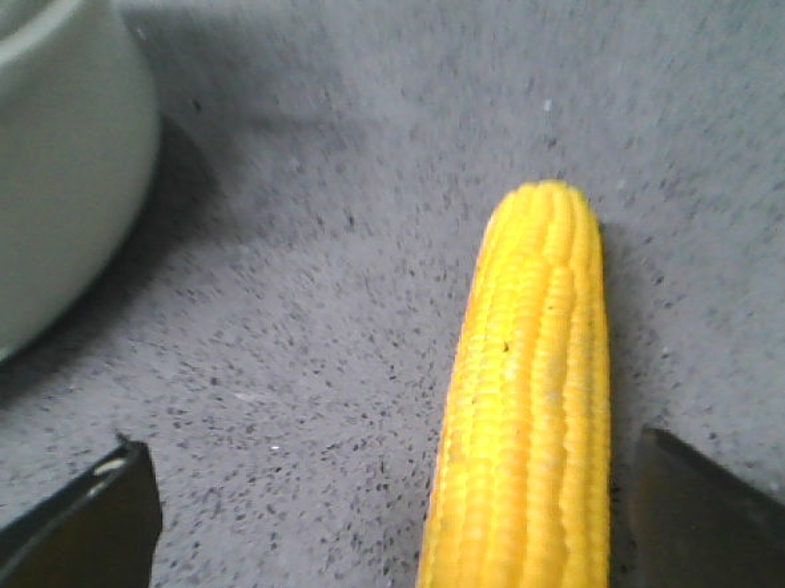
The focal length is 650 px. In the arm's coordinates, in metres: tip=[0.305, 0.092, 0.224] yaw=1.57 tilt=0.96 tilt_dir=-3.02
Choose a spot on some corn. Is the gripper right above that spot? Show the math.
Corn: pixel (530, 441)
Spot straight below the gripper: (437, 561)
Error right in the image ≈ 0.027 m
Error up in the image ≈ 0.028 m
Image right, in the arm's axes = (cos(yaw), sin(yaw)) = (cos(1.57), sin(1.57)) = (0.001, 1.000)
Image up, in the arm's axes = (-sin(yaw), cos(yaw)) = (-1.000, 0.001)
Move = error right · image right + error up · image up = 0.027 · (0.001, 1.000) + 0.028 · (-1.000, 0.001) = (-0.028, 0.027) m
Target = tip + move = (0.305, 0.092) + (-0.028, 0.027) = (0.277, 0.119) m
Length of the move = √((-0.028)² + 0.027²) = 0.039 m
Lined up (within 0.02 m)? 0.039 ≥ 0.02, so no
